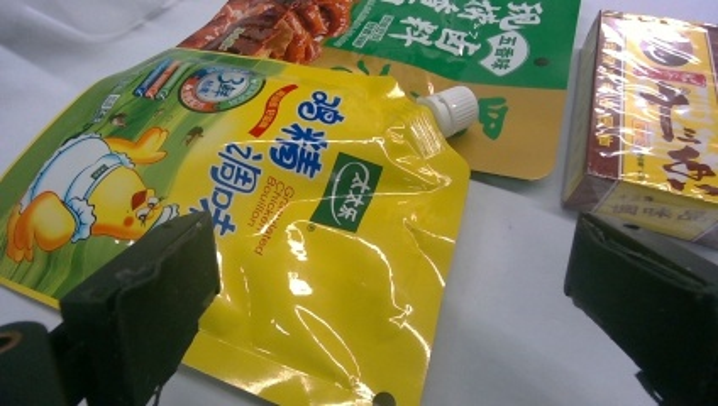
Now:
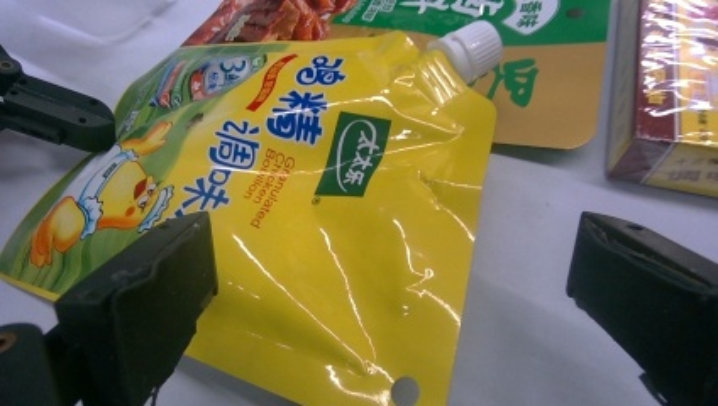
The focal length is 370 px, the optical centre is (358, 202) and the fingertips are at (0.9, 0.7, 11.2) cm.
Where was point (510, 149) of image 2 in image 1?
[480, 176]
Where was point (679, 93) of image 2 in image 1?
[624, 139]
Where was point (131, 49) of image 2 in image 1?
[120, 49]
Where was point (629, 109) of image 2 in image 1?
[582, 148]
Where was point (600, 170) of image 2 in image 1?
[557, 199]
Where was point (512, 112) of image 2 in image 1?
[483, 143]
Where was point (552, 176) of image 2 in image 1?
[516, 202]
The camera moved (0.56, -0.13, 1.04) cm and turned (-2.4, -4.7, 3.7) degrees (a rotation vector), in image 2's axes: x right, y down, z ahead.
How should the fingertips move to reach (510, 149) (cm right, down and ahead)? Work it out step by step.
Same point in image 1: (480, 176)
Lens distortion: small
Without the rotation = (480, 176) rotated by (2.4, 4.7, -3.7) degrees = (513, 150)
Parallax in x = 513 - 510 = 3 px, too small to triangulate
Depth by eye ~ 15.2 cm
Right of the camera = (x - centre x) * depth / focal length = (510 - 358) * 15.2 / 370 = 6.2 cm
Down from the camera = (y - centre y) * depth / focal length = (149 - 202) * 15.2 / 370 = -2.2 cm
From the fingertips = (right, down, depth) - fingertips = (6.2, -2.2, 15.2) - (0.9, 0.7, 11.2) = (5.3, -2.9, 4.0) cm
Between the fingers? no
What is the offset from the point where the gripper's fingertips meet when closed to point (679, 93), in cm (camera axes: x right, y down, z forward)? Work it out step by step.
Same point in image 1: (624, 139)
Lens distortion: small
Without the rotation = (624, 139) rotated by (2.4, 4.7, -3.7) degrees = (670, 99)
Parallax in x = 670 - 679 = -9 px, too small to triangulate
Depth by eye ~ 12.4 cm
Right of the camera = (x - centre x) * depth / focal length = (679 - 358) * 12.4 / 370 = 10.8 cm
Down from the camera = (y - centre y) * depth / focal length = (93 - 202) * 12.4 / 370 = -3.7 cm
From the fingertips = (right, down, depth) - fingertips = (10.8, -3.7, 12.4) - (0.9, 0.7, 11.2) = (9.9, -4.4, 1.2) cm
Between the fingers? no
